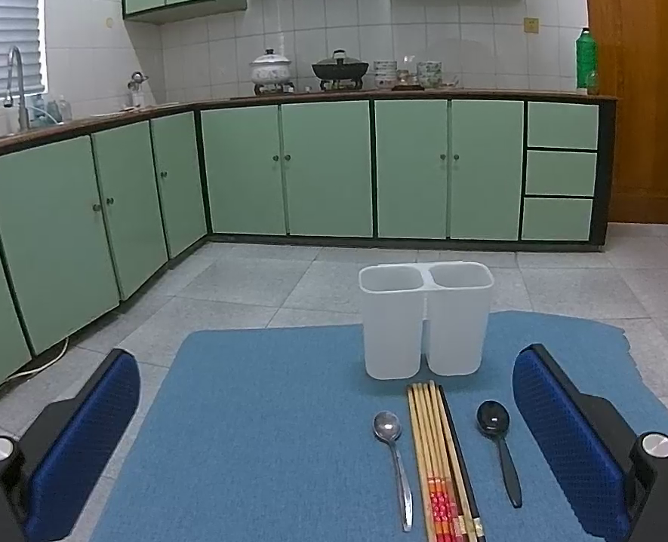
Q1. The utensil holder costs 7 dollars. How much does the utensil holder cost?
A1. The utensil holder costs 7 dollars.

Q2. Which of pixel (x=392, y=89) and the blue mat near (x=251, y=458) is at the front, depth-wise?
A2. the blue mat near (x=251, y=458)

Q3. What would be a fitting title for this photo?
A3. Sorting Utensils in a Green Kitchen.

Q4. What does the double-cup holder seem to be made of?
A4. It seems to be made of translucent white plastic.

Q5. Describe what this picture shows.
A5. Between two blue-padded gripper fingers, chopsticks, two spoons and a white two-part holder sit on a blue surface, with green kitchen cabinets and cooking pots in the background.

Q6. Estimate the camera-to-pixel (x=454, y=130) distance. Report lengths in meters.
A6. 2.03 m

